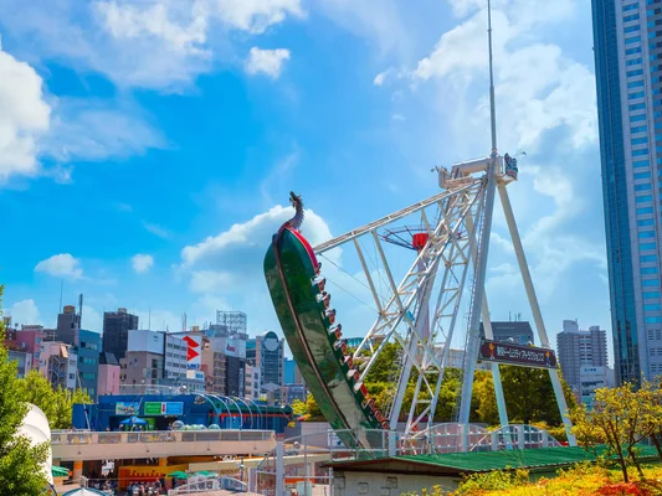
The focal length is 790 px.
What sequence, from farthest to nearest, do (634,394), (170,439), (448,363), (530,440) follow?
(170,439) > (448,363) > (530,440) > (634,394)

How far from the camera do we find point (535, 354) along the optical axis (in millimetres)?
44351

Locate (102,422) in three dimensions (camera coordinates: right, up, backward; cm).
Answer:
(-2294, -1752, -7894)

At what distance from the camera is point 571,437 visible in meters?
43.2

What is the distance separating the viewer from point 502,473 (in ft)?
72.2

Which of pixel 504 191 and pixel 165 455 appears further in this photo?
pixel 165 455

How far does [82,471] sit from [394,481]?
38526 mm

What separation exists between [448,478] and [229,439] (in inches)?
1690

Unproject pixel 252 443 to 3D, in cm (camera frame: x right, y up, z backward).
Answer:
(-665, -1664, -6709)

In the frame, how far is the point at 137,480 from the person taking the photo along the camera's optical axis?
195 feet

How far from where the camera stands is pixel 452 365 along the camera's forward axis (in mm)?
50886

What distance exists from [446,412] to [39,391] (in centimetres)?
3717

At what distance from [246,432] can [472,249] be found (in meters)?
31.9

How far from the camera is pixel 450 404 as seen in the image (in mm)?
70309

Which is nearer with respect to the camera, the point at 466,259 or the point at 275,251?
the point at 275,251

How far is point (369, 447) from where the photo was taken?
107 ft

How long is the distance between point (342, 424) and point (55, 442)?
2818cm

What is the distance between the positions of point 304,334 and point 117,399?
2095 inches

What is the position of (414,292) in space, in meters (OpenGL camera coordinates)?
(4.17, -2.21, -39.67)

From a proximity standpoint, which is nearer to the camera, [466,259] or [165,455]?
[466,259]

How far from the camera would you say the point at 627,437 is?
22.6 metres

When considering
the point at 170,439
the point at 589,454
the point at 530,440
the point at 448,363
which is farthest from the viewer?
the point at 170,439

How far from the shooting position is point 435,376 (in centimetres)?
7718
